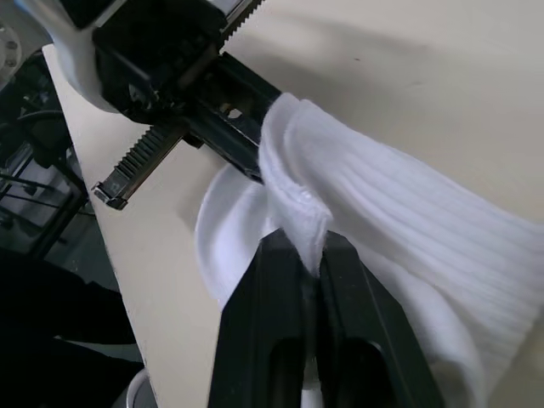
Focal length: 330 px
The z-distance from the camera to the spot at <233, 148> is twelve centimetres.
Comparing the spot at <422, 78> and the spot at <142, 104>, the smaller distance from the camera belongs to the spot at <142, 104>.
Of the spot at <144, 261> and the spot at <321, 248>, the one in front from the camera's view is the spot at <321, 248>.
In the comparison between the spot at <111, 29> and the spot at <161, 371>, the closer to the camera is the spot at <111, 29>.
